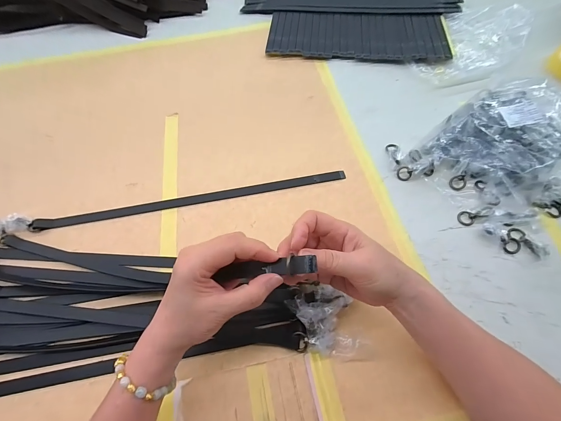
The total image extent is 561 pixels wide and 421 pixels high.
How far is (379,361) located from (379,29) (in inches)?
25.71

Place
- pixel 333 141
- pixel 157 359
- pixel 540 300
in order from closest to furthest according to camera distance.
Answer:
pixel 157 359 < pixel 540 300 < pixel 333 141

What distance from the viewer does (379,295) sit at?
0.934 ft

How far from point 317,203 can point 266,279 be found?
0.726 ft

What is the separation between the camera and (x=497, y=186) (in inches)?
16.56

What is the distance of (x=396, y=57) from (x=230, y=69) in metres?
0.344

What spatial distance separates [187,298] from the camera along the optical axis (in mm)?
236

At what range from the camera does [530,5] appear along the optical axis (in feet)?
2.156

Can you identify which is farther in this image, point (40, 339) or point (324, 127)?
point (324, 127)

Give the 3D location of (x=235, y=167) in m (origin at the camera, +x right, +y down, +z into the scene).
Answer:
(-0.077, -0.073, 0.478)

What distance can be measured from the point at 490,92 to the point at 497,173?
0.182 m

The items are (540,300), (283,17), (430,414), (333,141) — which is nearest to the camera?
(430,414)

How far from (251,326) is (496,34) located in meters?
0.739

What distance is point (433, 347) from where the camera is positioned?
0.965 feet

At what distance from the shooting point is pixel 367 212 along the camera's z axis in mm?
433

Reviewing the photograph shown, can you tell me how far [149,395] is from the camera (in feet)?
0.793

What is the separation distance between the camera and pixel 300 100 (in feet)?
1.786

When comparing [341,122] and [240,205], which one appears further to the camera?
[341,122]

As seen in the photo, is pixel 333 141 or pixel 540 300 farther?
pixel 333 141

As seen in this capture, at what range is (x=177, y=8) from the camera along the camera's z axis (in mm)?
683

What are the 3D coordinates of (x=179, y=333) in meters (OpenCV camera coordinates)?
(-0.087, 0.106, 0.243)

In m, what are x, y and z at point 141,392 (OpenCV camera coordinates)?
(-0.119, 0.155, 0.238)

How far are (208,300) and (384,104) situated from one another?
0.483 metres
